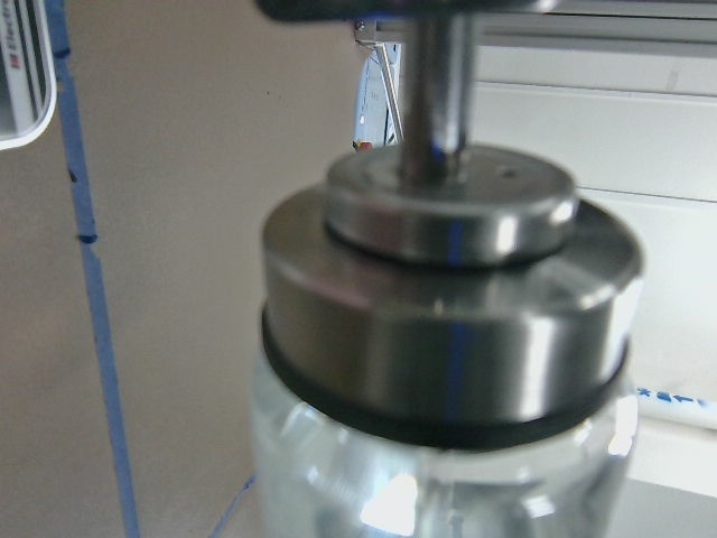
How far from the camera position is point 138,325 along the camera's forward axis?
0.276m

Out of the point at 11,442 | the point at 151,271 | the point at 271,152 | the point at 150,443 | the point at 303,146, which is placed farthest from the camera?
the point at 303,146

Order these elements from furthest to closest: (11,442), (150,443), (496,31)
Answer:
1. (496,31)
2. (150,443)
3. (11,442)

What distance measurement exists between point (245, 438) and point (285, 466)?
17.0 cm

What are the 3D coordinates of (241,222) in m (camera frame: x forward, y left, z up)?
(0.370, 0.085, 0.032)

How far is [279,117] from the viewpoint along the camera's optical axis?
403 millimetres

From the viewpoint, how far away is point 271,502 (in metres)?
0.281

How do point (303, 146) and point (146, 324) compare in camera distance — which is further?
point (303, 146)

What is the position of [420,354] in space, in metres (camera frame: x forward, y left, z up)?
(0.254, -0.030, -0.043)

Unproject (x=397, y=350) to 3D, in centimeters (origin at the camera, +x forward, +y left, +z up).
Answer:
(25.4, -1.8, -4.1)

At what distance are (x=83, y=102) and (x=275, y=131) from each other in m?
0.191

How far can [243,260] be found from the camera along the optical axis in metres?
0.380

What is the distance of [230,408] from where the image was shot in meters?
0.396

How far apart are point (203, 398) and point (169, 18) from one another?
23.4cm

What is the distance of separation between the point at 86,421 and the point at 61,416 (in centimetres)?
1.8

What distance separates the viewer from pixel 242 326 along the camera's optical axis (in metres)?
0.394

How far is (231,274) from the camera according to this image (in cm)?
36.6

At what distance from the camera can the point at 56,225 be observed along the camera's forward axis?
0.706 ft

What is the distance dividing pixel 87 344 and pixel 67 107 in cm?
10.6

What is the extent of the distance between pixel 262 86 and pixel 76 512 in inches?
11.17

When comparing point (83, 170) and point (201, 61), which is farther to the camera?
point (201, 61)

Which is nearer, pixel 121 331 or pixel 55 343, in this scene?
pixel 55 343

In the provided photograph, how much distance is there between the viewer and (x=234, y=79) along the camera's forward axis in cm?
33.2
